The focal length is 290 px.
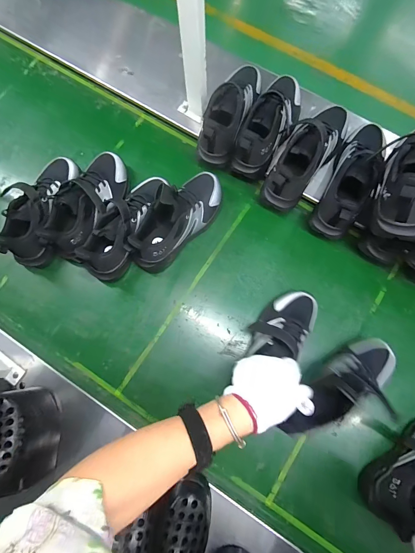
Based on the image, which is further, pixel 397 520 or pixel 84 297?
pixel 84 297

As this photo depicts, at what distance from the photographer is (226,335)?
0.563 meters

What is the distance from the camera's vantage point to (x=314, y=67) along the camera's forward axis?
170.3 cm

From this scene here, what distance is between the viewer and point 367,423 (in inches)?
20.13

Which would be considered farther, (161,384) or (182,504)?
(161,384)

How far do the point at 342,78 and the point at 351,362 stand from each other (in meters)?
1.798

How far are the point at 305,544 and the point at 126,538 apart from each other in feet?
1.007

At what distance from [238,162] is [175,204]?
19.0 centimetres

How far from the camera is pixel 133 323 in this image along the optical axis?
1.889 feet

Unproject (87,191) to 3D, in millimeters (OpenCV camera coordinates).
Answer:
(-221, -157, 534)

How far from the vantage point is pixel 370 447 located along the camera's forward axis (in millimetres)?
513

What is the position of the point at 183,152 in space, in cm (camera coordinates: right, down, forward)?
(-5.5, -28.7, 67.1)

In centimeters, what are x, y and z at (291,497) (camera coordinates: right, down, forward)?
(15.0, 39.1, 49.6)

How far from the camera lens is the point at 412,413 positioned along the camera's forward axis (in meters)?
0.518

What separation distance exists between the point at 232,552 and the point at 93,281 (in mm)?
539

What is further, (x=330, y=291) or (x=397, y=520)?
(x=330, y=291)

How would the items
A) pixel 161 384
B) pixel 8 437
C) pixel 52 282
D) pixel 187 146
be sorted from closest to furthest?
pixel 8 437
pixel 161 384
pixel 52 282
pixel 187 146

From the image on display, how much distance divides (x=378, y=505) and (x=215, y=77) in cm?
91.9

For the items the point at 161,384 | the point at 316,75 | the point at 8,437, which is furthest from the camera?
the point at 316,75

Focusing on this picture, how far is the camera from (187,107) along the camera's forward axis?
656mm

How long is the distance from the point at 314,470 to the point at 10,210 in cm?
73.3

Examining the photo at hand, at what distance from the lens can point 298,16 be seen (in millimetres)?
1541

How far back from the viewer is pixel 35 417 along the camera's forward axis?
1.450 feet
